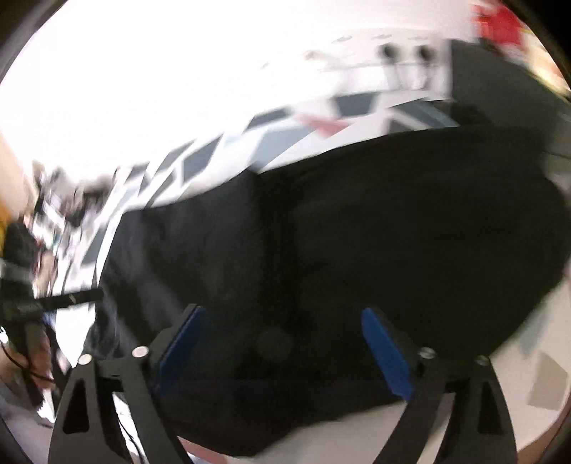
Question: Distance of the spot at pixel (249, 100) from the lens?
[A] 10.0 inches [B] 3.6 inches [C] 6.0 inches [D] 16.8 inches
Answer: [D]

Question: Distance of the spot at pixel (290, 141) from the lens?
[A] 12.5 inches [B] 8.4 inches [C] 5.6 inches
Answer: [A]

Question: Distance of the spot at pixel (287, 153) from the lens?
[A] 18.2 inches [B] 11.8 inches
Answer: [B]

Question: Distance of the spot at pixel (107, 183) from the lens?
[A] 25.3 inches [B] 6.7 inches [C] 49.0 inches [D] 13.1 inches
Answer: [A]

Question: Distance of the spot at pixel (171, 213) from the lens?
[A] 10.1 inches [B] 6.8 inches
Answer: [A]

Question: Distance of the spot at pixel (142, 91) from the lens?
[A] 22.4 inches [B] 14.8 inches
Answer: [B]

